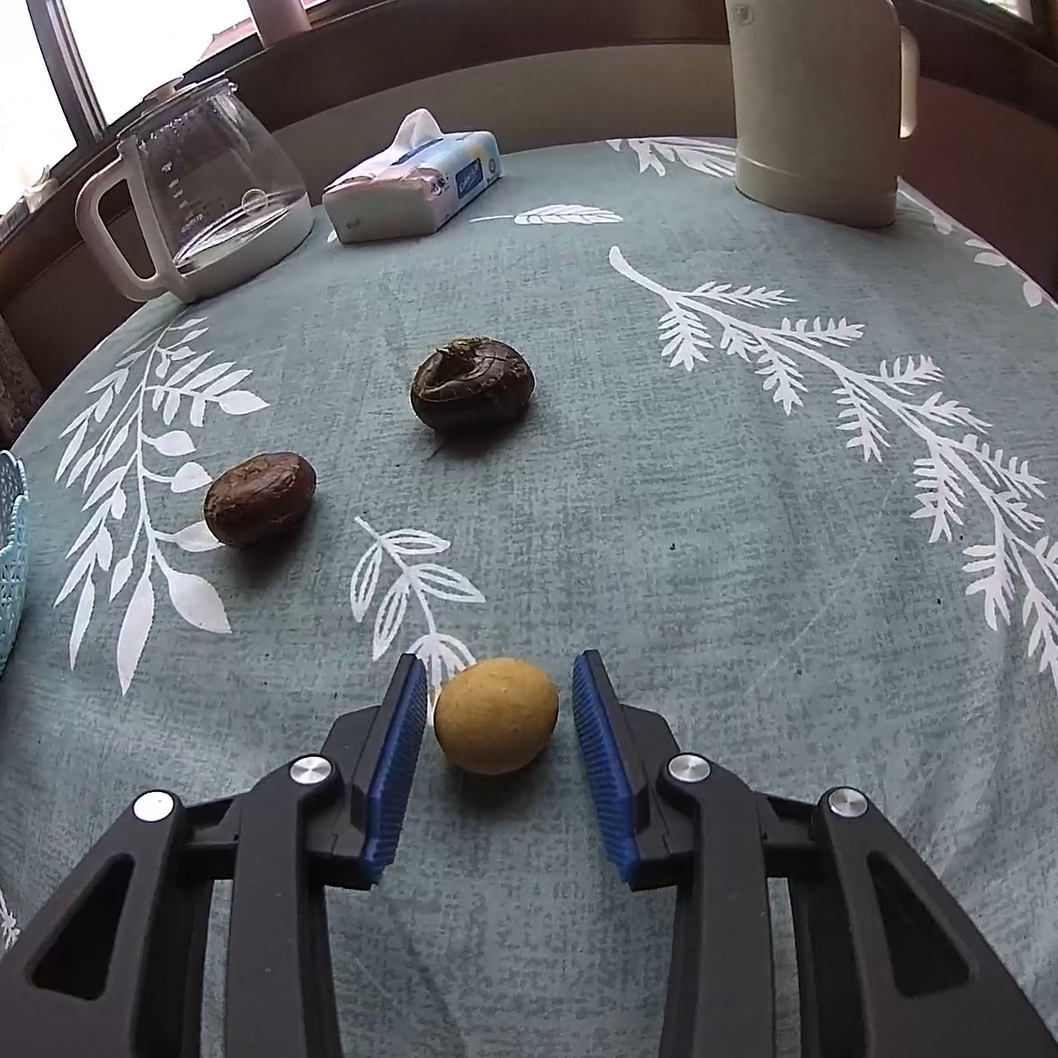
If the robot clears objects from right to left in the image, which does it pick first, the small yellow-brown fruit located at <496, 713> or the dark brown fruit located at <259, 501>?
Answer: The small yellow-brown fruit
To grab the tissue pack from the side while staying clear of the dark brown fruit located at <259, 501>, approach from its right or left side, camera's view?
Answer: Right
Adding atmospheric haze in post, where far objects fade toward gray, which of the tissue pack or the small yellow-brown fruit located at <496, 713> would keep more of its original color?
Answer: The small yellow-brown fruit
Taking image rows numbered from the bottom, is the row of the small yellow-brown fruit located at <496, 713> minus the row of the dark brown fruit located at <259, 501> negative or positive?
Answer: Negative
